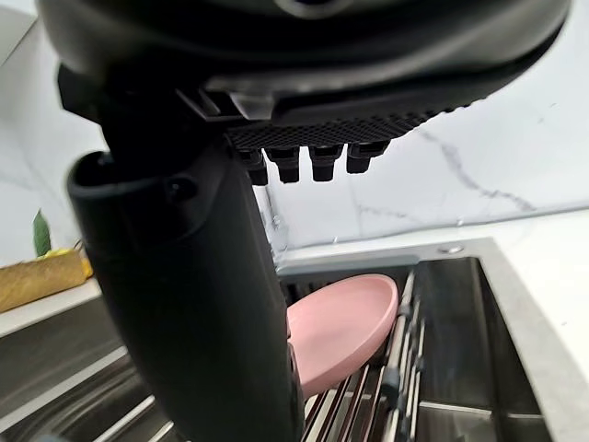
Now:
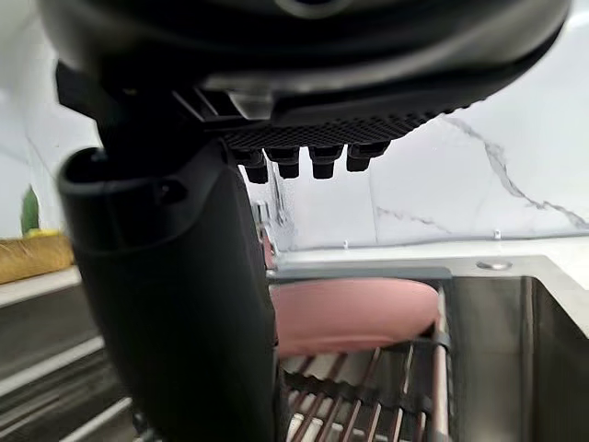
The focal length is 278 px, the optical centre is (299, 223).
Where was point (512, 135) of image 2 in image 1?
[464, 137]
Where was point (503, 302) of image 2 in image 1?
[454, 277]
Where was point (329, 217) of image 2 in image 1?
[318, 218]
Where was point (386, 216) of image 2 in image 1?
[366, 213]
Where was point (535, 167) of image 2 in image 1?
[485, 162]
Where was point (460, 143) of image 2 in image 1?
[422, 146]
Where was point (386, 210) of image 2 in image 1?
[367, 208]
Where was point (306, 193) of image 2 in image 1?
[297, 198]
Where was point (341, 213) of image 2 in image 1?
[329, 213]
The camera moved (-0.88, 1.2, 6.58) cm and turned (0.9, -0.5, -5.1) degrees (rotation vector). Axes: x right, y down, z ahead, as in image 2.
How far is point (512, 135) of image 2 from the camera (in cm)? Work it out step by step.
Match in image 1: (464, 137)
Lens distortion: small
Without the rotation = (464, 137) rotated by (-0.9, 0.5, 5.1) degrees = (473, 156)
Parallax in x = 473 - 512 = -39 px
Pixels from centre = 473 - 299 = 174 px
Depth = (focal length * move right - pixels from centre * move ahead) / parallax = (278 * (-0.88) - 174 * 6.58) / (-39) = (-244.64 - 1144.92) / (-39) = -1389.56 / (-39) = 35.6 cm
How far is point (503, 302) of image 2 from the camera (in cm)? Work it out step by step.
Match in image 1: (454, 277)
Lens distortion: small
Without the rotation = (454, 277) rotated by (-0.9, 0.5, 5.1) degrees = (452, 296)
Parallax in x = 452 - 503 = -51 px
Pixels from centre = 452 - 299 = 153 px
Depth = (focal length * move right - pixels from centre * move ahead) / parallax = (278 * (-0.88) - 153 * 6.58) / (-51) = (-244.64 - 1006.74) / (-51) = -1251.38 / (-51) = 24.5 cm
